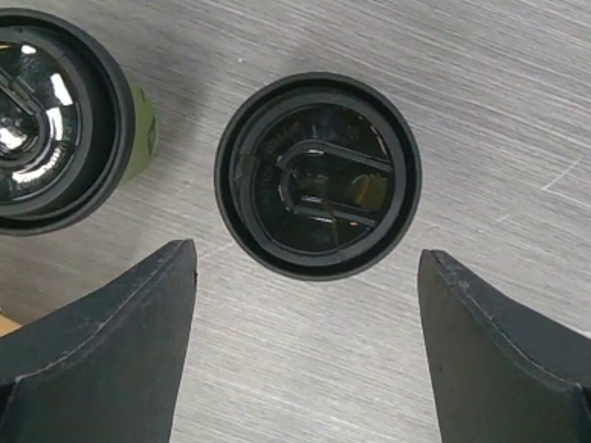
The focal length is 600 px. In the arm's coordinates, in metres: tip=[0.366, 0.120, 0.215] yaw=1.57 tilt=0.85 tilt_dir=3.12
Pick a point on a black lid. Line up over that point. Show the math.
Black lid: pixel (318, 167)
Going straight down, the gripper lands at: (301, 225)
Gap right in the image ≈ 0.007 m
Gap up in the image ≈ 0.025 m
Image right, in the arm's axes = (cos(yaw), sin(yaw)) = (cos(1.57), sin(1.57)) = (0.001, 1.000)
Image up, in the arm's axes = (-sin(yaw), cos(yaw)) = (-1.000, 0.001)
Move = gap right * image right + gap up * image up = 0.007 * (0.001, 1.000) + 0.025 * (-1.000, 0.001) = (-0.025, 0.007) m
Goal = tip + move = (0.366, 0.120) + (-0.025, 0.007) = (0.341, 0.127) m
Length of the move = sqrt((-0.025)^2 + 0.007^2) = 0.026 m
Lined up before moving (within 0.02 m)? 0.026 >= 0.02, so no
